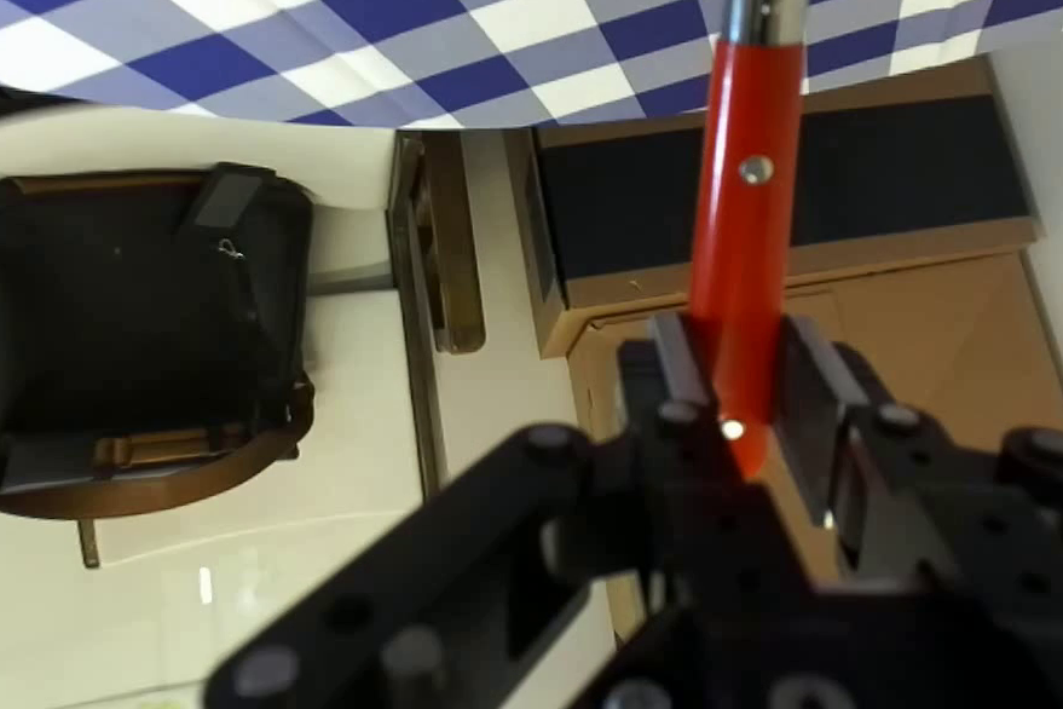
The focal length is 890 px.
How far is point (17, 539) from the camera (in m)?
1.281
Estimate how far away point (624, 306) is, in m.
0.941
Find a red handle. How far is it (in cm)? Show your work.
Pixel: (757, 71)
Opposite edges: (693, 254), (785, 262)
Apparent size = √((785 − 693)² + (262 − 254)²) = 92 px
Actual size ≈ 1.6 cm
Distance = focal length × actual size ÷ apparent size = 890 × 1.6 ÷ 92 = 15.5 cm
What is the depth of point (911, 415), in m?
0.130
